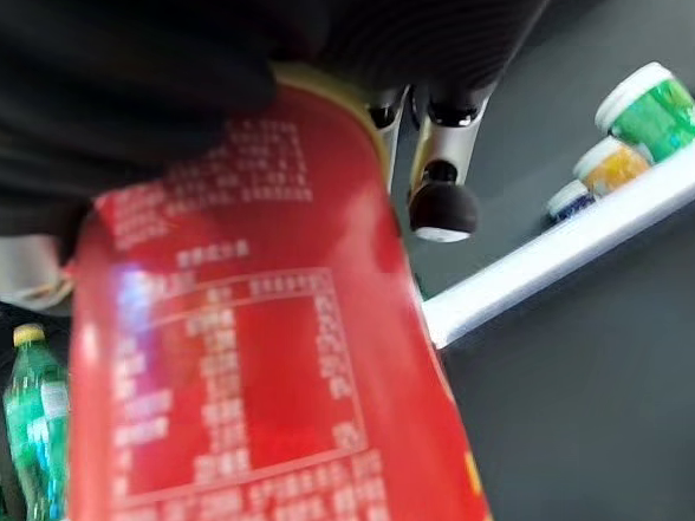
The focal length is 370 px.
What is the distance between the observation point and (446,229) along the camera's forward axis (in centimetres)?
11.3

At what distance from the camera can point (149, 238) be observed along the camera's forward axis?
2.45 inches

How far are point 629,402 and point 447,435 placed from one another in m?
0.496

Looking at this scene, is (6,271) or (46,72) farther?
(6,271)

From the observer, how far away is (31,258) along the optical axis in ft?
0.232

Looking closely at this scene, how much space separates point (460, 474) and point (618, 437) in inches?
19.40

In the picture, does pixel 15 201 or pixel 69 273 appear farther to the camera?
pixel 69 273

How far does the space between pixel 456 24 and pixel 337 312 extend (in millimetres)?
56

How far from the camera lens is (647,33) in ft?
1.910

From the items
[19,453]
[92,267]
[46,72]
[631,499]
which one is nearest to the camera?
[46,72]

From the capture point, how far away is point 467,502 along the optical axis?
0.201 ft

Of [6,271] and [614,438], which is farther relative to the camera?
[614,438]

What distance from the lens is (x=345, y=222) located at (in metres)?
0.070

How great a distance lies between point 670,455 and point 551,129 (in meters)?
0.445

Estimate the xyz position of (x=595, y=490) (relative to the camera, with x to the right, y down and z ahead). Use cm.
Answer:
(27.7, 25.8, 42.0)

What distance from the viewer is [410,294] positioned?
76 millimetres

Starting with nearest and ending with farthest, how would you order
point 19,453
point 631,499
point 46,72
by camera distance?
point 46,72 < point 19,453 < point 631,499

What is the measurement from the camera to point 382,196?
82 millimetres

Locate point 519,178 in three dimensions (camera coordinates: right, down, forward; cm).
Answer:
(25.5, -12.1, 57.0)

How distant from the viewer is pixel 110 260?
6.4cm

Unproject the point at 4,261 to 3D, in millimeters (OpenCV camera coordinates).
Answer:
(-66, 0, 69)

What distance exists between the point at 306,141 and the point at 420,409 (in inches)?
2.09

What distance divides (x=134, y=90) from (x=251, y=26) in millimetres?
18
